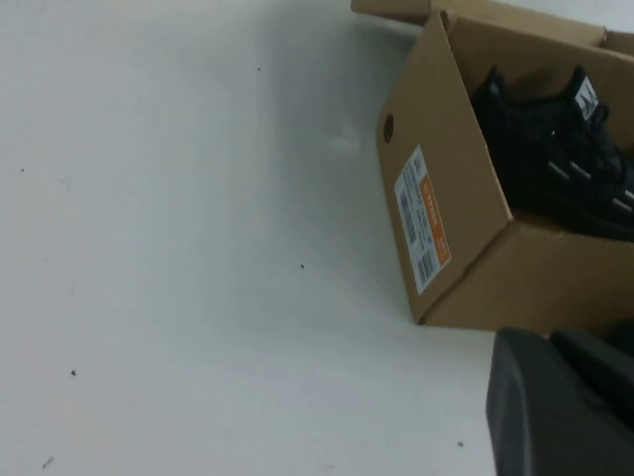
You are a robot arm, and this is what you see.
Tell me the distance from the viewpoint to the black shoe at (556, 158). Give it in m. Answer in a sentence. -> As far as I can tell, the black shoe at (556, 158) is 0.493 metres from the camera.
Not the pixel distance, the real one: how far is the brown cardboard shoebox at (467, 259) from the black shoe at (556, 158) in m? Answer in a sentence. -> The vector from the brown cardboard shoebox at (467, 259) to the black shoe at (556, 158) has a length of 0.171 metres.
